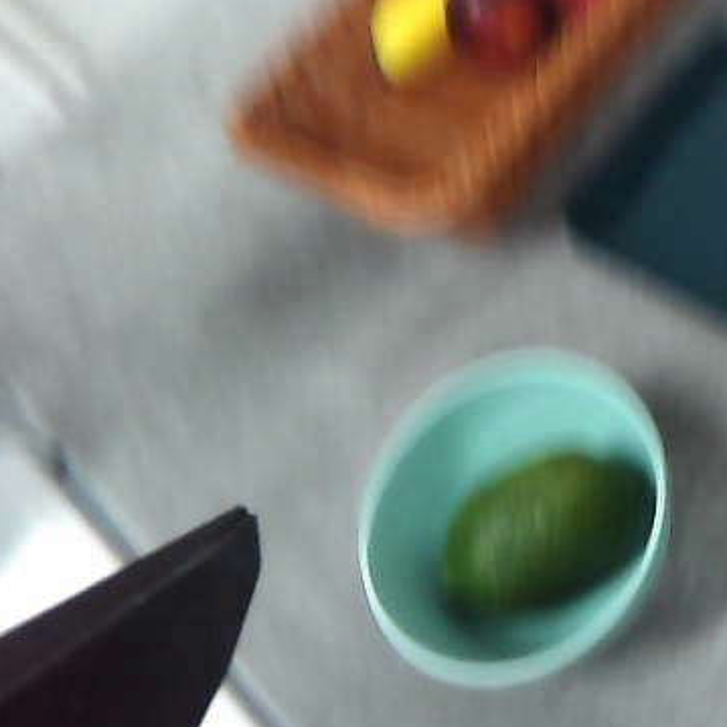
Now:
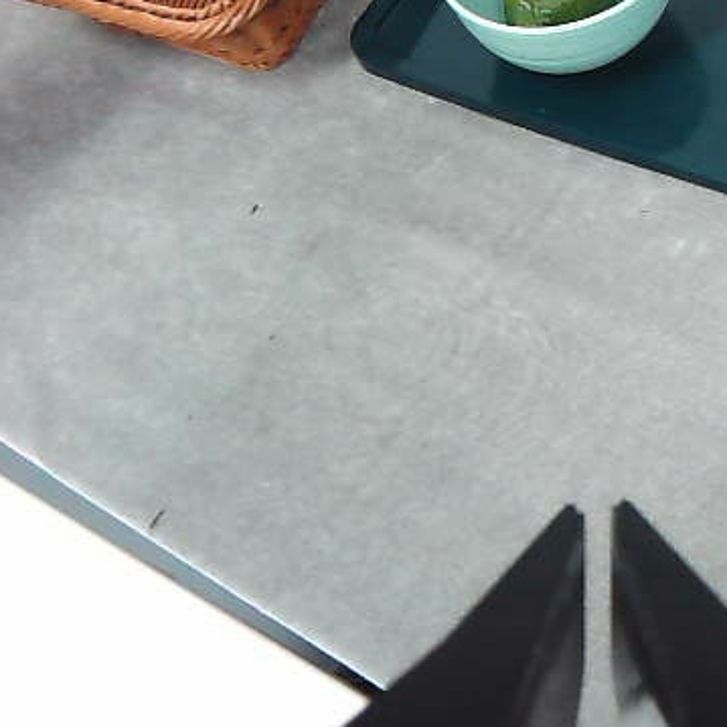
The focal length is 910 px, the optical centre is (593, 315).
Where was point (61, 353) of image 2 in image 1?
hidden
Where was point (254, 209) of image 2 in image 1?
hidden
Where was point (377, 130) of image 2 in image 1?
[581, 321]
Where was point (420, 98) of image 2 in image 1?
[629, 287]
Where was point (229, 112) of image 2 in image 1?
[440, 285]
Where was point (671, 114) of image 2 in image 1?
out of view
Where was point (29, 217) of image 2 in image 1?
[248, 379]
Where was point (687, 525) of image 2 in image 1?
out of view
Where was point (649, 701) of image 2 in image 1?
on the gripper
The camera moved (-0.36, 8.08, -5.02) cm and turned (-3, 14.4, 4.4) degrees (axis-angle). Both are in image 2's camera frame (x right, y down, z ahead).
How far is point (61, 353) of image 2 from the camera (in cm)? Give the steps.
In image 1: hidden, so can't triangulate
Depth ≈ 43.7 cm
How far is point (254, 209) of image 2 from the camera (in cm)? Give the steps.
In image 1: hidden, so can't triangulate
Depth ≈ 45.9 cm
